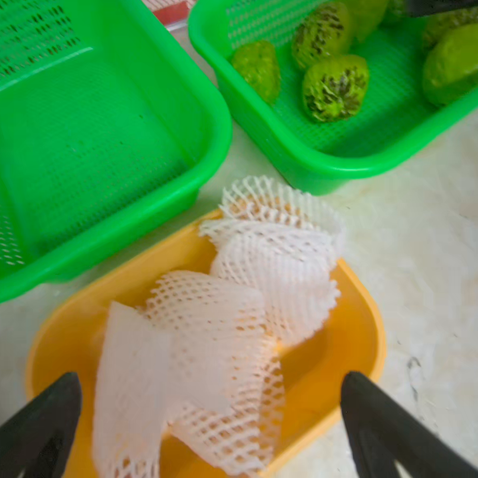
<question>Pushing the green basket at 60,124 from its right side in the image, would it travel toward the edge or the middle of the photo? Format: JSON</question>
<answer>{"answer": "the edge"}</answer>
<question>To centre the green basket at 60,124 in a zoomed-in view, which direction should the image itself be dragged, left or right? Format: JSON</question>
<answer>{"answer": "right"}</answer>
